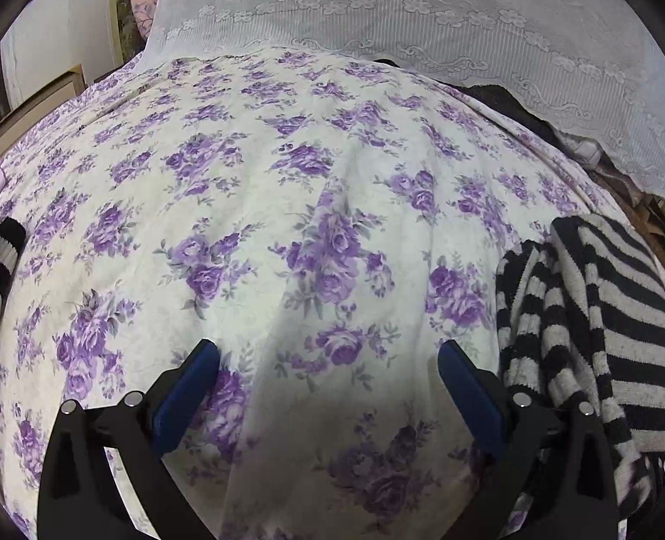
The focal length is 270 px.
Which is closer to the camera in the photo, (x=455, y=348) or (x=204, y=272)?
(x=455, y=348)

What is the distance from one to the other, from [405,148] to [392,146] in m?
0.01

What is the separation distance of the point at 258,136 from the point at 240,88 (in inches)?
6.83

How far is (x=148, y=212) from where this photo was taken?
0.15m

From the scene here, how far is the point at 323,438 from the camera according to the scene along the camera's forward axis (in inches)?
3.79

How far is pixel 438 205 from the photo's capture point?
186mm

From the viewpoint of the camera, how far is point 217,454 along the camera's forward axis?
0.258 feet

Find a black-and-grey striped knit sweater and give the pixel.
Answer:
[602,314]

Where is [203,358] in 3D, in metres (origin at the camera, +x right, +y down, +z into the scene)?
(-0.050, 0.034, 0.091)

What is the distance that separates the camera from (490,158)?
0.815 feet

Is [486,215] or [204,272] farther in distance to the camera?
[486,215]

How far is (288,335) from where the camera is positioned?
104mm

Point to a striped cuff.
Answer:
[5,245]

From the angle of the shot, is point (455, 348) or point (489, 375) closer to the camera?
point (489, 375)

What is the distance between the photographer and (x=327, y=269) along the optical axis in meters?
0.13

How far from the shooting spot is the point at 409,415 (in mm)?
109

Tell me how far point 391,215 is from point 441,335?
80 millimetres

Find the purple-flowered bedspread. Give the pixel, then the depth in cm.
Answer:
[288, 179], 17.1 cm

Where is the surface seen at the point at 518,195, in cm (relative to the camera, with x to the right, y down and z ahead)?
(19.7, -7.9, 22.6)

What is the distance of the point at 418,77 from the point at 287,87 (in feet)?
0.75
